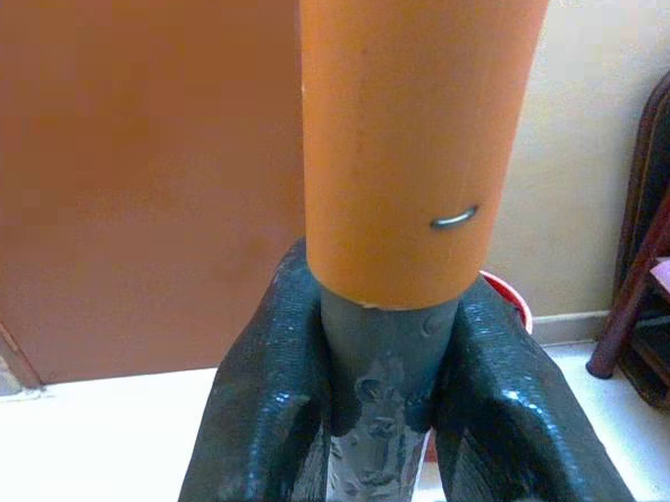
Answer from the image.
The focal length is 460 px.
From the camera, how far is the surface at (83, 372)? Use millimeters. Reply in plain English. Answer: Its depth is about 969 millimeters.
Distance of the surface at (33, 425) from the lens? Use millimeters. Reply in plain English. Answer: I'd say 915 millimeters.
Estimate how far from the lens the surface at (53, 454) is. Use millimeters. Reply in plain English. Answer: It's about 868 millimeters away.
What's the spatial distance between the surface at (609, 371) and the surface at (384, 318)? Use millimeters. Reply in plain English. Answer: Around 1079 millimeters, point to point.
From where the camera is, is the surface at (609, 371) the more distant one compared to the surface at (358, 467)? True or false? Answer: true
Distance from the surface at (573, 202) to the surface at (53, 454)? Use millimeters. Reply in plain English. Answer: Looks like 1086 millimeters.
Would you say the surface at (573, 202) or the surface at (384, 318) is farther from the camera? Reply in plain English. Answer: The surface at (573, 202) sits farther back.
